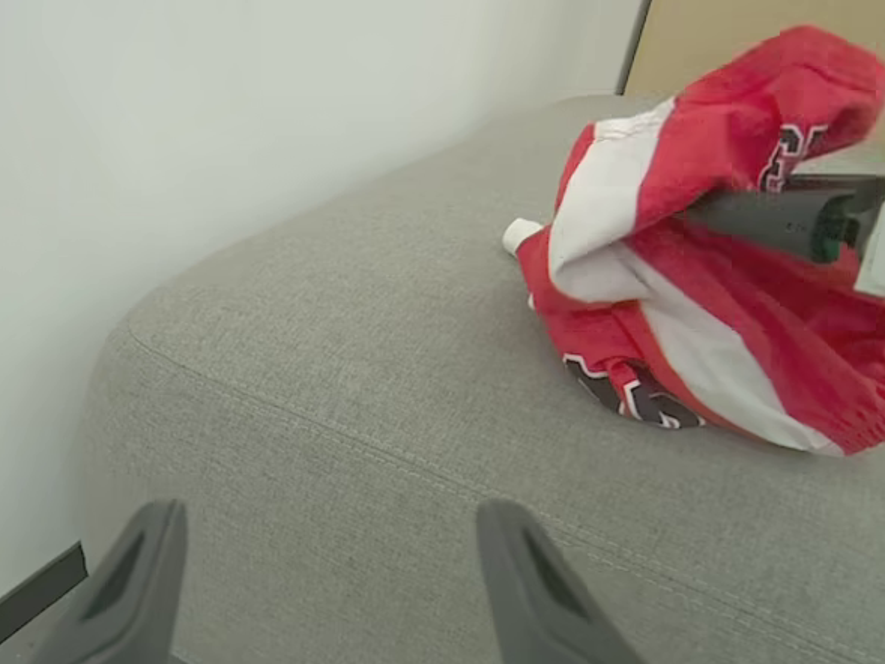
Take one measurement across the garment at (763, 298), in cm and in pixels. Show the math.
Real size ~ 17.0 cm
Opposite edges: (668, 101), (839, 453)
Size in pixels = sqrt((839 - 668)**2 + (453 - 101)**2) = 391 px
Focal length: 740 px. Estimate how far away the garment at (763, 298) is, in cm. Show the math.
Depth = focal length * real size / size in pixels = 740 * 17.0 / 391 = 32.2 cm
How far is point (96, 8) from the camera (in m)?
0.456
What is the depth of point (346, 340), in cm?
40.3
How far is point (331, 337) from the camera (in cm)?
40.6
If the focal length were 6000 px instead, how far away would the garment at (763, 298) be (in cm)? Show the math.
Depth = focal length * real size / size in pixels = 6000 * 17.0 / 391 = 260.9 cm
